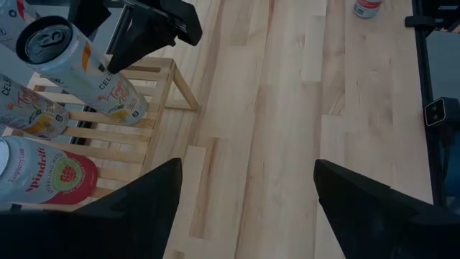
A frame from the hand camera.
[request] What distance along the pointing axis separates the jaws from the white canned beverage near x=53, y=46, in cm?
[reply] approx. 13.1 centimeters
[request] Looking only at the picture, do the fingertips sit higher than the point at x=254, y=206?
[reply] yes
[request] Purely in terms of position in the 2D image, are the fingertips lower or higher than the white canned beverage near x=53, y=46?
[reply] lower
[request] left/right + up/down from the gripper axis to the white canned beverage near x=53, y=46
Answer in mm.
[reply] left 176 millimeters, up 57 millimeters
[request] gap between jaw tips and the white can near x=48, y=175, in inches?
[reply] approx. 9.9 inches
